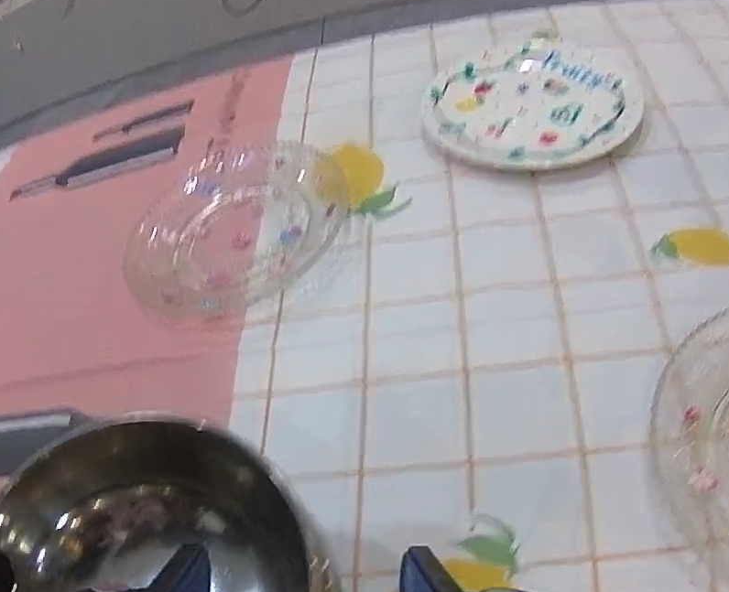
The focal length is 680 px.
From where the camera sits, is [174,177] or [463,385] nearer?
[463,385]

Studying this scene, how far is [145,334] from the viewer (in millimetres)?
381

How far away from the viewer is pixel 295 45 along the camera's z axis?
55.19 inches

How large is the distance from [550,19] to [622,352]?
1.040 feet

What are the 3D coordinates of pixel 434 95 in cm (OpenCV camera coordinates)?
(4.8, -13.5, 44.6)

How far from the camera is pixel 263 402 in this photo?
330 mm

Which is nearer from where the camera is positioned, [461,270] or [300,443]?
[300,443]

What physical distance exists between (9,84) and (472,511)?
168.8 cm

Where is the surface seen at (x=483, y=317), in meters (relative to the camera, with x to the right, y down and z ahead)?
(0.057, 0.009, 0.331)

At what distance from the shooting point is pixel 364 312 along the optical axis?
13.83 inches

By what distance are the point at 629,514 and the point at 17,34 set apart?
166.2 cm

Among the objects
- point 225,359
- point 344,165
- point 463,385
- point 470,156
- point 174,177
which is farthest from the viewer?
point 174,177

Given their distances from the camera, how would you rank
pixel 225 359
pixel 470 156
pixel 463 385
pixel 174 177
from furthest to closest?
1. pixel 174 177
2. pixel 470 156
3. pixel 225 359
4. pixel 463 385

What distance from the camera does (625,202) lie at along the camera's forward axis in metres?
0.358

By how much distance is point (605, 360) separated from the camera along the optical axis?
298 mm

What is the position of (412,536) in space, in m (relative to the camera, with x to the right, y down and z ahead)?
(0.020, 0.097, 0.267)

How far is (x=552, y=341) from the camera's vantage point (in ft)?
1.021

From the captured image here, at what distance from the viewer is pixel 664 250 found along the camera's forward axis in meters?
0.330

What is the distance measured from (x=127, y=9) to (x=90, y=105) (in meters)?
0.257

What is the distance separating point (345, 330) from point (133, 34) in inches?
54.01

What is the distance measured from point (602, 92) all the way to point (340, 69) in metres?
0.204

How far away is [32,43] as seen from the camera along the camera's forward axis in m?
1.444

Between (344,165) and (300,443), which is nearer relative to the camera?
(300,443)
